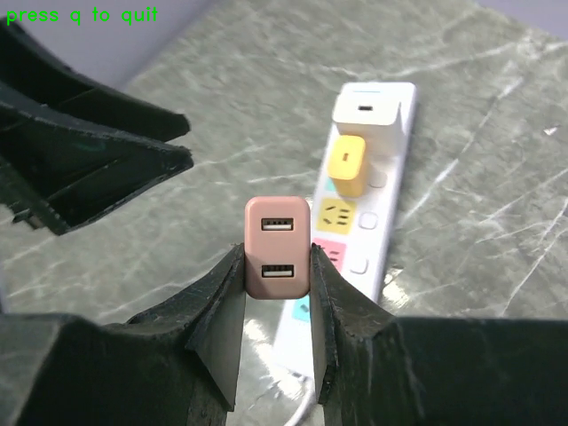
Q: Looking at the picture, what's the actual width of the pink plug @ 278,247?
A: approximately 2.5 cm
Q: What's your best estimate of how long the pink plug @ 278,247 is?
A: approximately 3.9 cm
